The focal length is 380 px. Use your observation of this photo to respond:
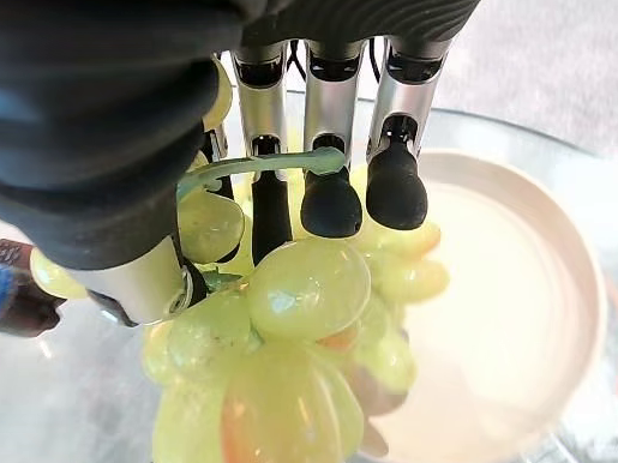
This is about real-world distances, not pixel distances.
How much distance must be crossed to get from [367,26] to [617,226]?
0.241 metres

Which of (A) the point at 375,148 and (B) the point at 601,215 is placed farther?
(B) the point at 601,215

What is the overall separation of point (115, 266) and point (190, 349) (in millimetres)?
36

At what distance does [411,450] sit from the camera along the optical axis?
212 millimetres

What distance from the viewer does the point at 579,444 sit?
0.209 metres

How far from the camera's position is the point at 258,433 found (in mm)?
86

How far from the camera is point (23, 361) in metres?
0.372

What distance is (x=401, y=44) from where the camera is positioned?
0.345 ft

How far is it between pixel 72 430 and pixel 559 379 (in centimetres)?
37.1

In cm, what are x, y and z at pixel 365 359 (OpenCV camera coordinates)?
(2.4, 5.5, 16.5)

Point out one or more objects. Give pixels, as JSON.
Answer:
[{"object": "cream plate", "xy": [546, 295]}]

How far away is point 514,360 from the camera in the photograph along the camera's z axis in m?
0.220

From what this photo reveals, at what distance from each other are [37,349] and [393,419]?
0.359m

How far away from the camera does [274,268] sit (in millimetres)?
102

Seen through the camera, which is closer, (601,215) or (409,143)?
(409,143)

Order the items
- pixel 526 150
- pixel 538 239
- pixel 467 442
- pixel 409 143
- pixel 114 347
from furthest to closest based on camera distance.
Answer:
pixel 114 347
pixel 526 150
pixel 538 239
pixel 467 442
pixel 409 143

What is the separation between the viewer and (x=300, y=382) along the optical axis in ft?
0.310

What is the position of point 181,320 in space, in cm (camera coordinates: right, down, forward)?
(-3.4, 2.4, 9.9)
